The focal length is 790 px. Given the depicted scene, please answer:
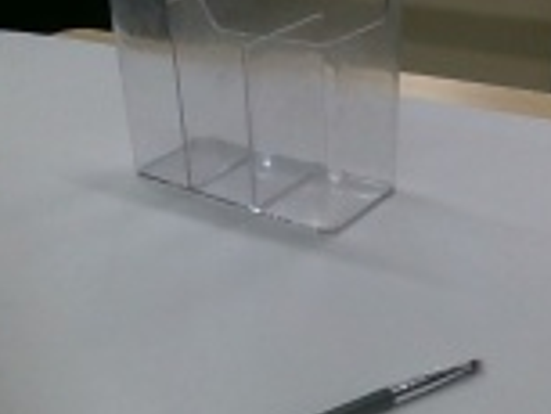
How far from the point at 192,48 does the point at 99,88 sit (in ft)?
0.701

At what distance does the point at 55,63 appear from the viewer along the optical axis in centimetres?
60.4

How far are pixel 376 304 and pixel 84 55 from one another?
15.79 inches

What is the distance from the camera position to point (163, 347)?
27.6cm

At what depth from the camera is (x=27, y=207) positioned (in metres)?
0.382

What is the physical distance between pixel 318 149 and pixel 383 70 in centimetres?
4.7

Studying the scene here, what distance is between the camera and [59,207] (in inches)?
14.98

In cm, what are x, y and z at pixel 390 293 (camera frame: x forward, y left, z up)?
(29.9, -4.4, -3.3)

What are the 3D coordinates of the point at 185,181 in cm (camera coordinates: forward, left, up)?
(38.6, 4.5, 1.2)

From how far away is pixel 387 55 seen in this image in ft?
1.101

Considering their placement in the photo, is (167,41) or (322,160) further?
(167,41)

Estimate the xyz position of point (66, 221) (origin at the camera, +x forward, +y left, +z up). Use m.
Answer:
(0.367, 0.099, -0.007)

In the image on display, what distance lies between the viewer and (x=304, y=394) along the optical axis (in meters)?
0.251

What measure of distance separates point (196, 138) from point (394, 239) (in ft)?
0.341

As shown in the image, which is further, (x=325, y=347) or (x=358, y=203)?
(x=358, y=203)

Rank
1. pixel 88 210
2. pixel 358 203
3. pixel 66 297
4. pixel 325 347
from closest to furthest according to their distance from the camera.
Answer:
pixel 325 347, pixel 66 297, pixel 358 203, pixel 88 210

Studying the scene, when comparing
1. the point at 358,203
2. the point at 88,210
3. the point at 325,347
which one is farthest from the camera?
the point at 88,210

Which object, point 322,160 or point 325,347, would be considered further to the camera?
point 322,160

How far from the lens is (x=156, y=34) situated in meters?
0.355

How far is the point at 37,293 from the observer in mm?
313

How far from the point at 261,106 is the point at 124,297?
3.85 inches

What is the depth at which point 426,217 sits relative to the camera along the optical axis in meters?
0.350

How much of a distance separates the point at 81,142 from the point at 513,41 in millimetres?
1273
